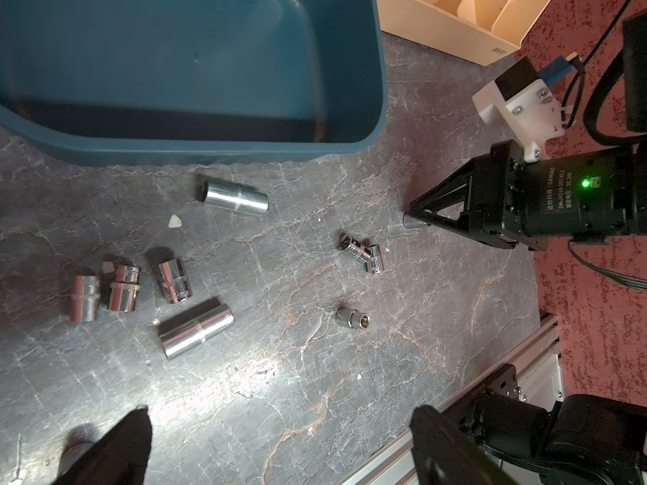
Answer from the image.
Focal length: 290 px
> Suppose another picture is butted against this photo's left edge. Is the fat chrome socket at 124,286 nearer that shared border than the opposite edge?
Yes.
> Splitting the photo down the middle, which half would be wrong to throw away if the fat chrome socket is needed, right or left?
Left.
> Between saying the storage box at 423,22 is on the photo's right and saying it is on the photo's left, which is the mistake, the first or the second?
The second.
